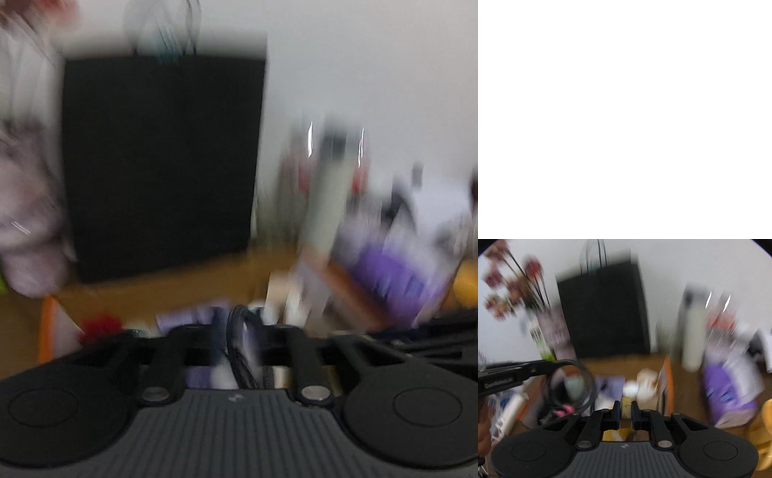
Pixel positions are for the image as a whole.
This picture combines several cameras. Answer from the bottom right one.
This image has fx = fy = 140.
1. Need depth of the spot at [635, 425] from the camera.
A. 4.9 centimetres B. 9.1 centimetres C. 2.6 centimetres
B. 9.1 centimetres
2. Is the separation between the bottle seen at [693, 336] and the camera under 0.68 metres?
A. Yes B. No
A. Yes
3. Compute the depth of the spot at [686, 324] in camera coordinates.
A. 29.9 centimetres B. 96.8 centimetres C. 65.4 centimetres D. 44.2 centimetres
A. 29.9 centimetres
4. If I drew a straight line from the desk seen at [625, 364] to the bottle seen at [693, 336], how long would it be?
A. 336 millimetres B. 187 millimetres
B. 187 millimetres
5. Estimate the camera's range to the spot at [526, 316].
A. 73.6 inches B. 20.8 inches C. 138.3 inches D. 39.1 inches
B. 20.8 inches
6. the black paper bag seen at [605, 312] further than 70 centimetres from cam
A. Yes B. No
B. No
